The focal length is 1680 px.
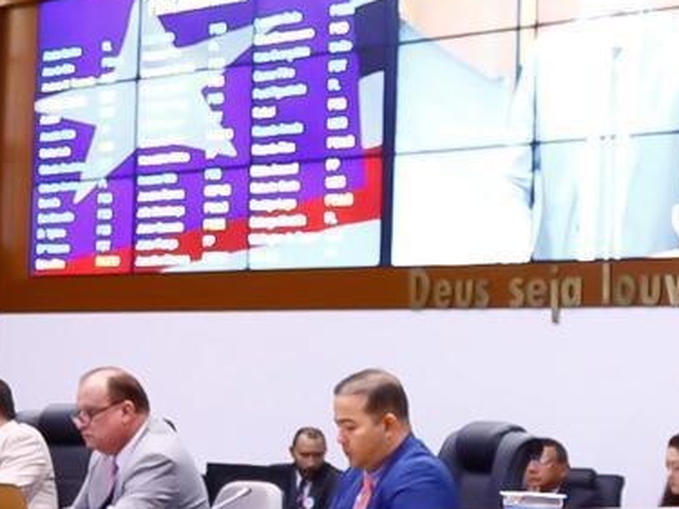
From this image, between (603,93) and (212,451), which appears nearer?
(603,93)

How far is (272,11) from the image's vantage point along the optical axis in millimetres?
9267

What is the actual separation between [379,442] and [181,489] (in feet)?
3.20

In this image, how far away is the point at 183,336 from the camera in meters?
9.41

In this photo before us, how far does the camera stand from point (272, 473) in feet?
26.3

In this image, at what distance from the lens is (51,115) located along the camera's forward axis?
10452 millimetres

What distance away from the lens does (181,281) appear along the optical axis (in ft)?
31.0

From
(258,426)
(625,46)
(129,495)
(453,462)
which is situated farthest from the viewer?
(258,426)

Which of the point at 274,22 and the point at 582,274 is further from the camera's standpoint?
the point at 274,22

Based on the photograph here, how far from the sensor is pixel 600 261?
760cm

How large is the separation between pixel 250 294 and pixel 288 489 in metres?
1.49

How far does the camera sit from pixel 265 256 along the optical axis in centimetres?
907

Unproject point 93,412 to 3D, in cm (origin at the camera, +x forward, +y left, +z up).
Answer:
(487, 71, -46)

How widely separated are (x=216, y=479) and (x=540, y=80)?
258cm

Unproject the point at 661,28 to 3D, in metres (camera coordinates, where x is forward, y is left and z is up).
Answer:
(7.47, -1.44, 1.01)

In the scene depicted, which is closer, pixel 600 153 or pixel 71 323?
pixel 600 153

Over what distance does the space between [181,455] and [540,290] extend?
3300 mm

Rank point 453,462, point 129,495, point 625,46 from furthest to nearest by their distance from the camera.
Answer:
point 625,46 > point 453,462 > point 129,495

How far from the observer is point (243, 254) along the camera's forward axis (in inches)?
361

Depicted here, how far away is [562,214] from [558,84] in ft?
1.99

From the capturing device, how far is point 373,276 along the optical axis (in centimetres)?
850

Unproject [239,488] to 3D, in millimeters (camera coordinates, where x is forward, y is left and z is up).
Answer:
(4179, 248, -582)

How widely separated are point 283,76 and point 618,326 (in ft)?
8.32
